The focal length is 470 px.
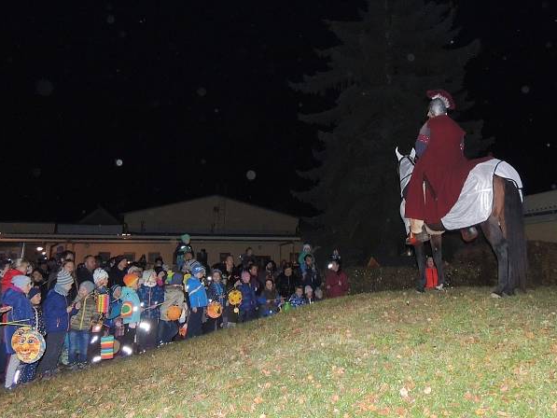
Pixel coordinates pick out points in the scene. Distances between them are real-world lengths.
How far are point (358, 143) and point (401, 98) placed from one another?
9.68ft

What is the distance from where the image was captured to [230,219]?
1668 inches

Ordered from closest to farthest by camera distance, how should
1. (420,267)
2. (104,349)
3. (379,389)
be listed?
(379,389) → (420,267) → (104,349)

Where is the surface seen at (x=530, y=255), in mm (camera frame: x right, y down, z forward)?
(6577, 1206, 11732)

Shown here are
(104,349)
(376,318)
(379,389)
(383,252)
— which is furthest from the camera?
(383,252)

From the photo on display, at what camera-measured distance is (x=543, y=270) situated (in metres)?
11.7

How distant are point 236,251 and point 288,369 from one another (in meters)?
29.4

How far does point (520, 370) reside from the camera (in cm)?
488

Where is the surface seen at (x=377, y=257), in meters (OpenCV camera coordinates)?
(4.48, 2.21, 20.77)

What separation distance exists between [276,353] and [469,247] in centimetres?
808

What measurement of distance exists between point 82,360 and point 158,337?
1716mm

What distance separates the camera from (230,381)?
20.1 feet

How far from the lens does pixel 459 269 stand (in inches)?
490

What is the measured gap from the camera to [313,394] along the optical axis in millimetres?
5247

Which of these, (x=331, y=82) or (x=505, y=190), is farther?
(x=331, y=82)

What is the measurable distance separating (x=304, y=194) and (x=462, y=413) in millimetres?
20631

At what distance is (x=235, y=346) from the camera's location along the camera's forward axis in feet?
25.8

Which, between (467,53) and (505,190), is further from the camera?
(467,53)

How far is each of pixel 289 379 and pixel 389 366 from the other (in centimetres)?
124

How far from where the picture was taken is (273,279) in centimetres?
1574

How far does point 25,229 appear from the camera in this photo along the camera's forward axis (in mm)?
38723

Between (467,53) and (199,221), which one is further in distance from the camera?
(199,221)

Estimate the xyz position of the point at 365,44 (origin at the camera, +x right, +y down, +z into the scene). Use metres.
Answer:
(4.32, -8.17, 22.86)
